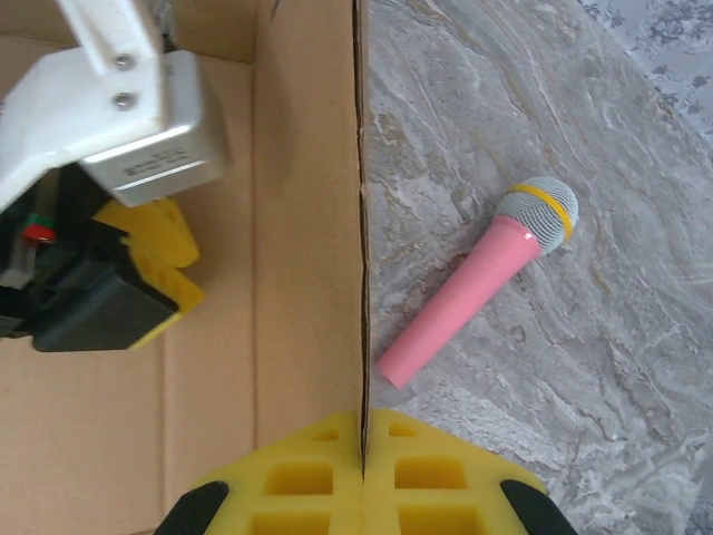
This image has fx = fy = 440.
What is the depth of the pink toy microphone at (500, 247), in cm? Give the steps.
Physical size ≈ 16.0 cm
Edge pixels: (388, 349), (568, 187)
Size in pixels = √((568 − 388)² + (349 − 187)²) = 242 px
Distance from the camera = focal length × physical size / size in pixels = 440 × 16.0 / 242 = 29.1 cm
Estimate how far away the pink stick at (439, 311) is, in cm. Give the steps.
Physical size ≈ 13.0 cm
Edge pixels: (380, 370), (525, 228)
Size in pixels = √((525 − 380)² + (370 − 228)²) = 203 px
Distance from the camera = focal length × physical size / size in pixels = 440 × 13.0 / 203 = 28.2 cm
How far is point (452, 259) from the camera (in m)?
0.309
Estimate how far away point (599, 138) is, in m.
0.364
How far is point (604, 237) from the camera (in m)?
0.357
